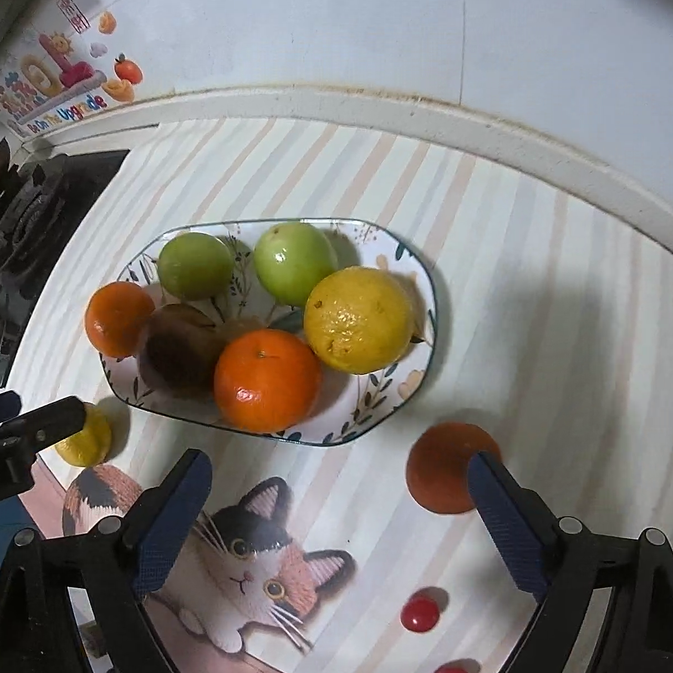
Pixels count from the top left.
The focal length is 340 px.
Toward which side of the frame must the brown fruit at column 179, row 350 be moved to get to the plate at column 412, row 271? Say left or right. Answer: Right.
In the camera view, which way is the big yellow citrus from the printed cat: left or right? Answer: Right.
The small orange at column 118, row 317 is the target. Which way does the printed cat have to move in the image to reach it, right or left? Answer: Left.
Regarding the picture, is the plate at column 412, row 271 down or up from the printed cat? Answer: Up.
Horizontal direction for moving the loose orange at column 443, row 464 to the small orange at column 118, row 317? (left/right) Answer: Left.
